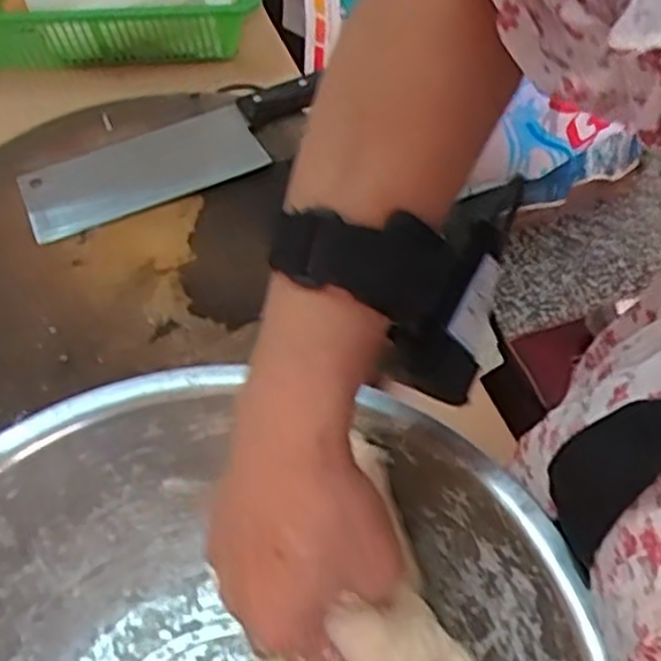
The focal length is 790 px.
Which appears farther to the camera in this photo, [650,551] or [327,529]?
[327,529]

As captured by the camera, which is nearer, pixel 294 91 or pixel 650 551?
pixel 650 551

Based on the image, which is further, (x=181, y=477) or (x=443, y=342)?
(x=181, y=477)

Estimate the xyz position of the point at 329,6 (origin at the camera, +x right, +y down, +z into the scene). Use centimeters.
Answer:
(0.0, -42.6, 104.3)

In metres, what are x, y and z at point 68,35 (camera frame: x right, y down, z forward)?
(-0.240, -0.271, 0.735)

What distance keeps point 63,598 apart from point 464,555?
22.1 centimetres

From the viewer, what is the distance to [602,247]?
1581 mm

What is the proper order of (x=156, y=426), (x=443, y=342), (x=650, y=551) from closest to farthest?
(x=650, y=551), (x=443, y=342), (x=156, y=426)

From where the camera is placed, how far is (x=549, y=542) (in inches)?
13.92

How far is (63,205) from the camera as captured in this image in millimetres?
592

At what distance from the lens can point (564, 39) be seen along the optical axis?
0.863ft

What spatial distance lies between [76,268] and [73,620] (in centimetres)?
24.0

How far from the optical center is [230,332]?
521mm

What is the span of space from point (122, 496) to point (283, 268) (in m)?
0.22

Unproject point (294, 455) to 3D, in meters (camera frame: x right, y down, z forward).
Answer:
(-0.013, 0.045, 0.284)

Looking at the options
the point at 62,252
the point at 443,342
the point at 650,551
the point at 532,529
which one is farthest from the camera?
the point at 62,252

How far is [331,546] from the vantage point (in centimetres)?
29.1

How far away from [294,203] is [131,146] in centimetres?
39.0

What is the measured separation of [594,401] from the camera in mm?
305

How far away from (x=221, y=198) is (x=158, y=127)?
0.345 ft

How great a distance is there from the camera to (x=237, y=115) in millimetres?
649

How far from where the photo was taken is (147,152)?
632 mm

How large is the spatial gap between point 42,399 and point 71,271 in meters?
0.10
